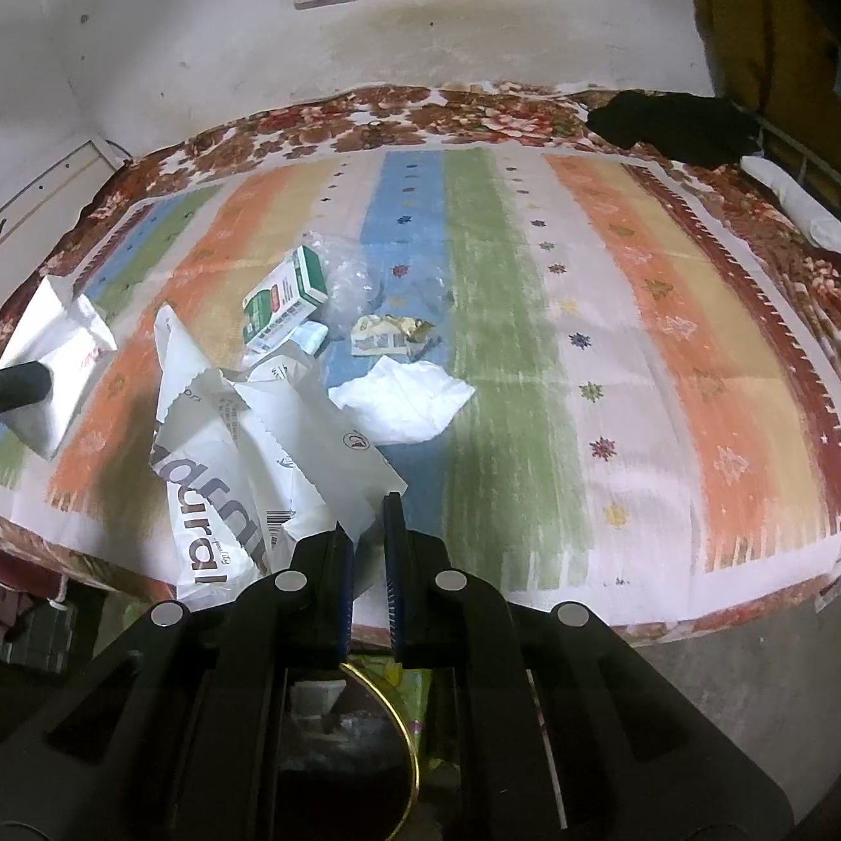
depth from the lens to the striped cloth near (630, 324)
13.6 inches
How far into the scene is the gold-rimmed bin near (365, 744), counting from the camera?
13.5 inches
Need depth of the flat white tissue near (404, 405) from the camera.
12.7 inches
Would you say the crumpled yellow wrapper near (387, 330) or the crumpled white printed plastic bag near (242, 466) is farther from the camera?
the crumpled yellow wrapper
